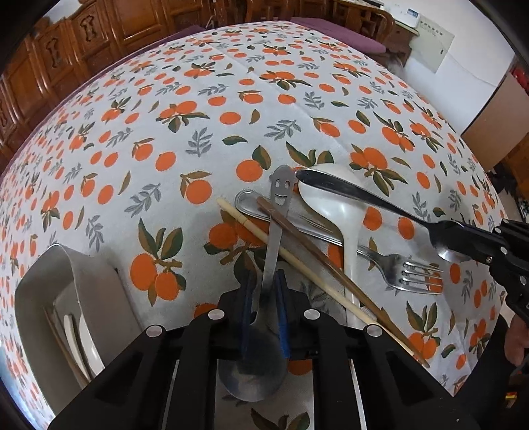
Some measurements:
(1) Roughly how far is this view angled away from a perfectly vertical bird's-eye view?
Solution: 23°
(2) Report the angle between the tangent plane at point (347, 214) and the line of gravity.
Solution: 83°
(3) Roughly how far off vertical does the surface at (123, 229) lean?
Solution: 90°
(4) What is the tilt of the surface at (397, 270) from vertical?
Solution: 89°
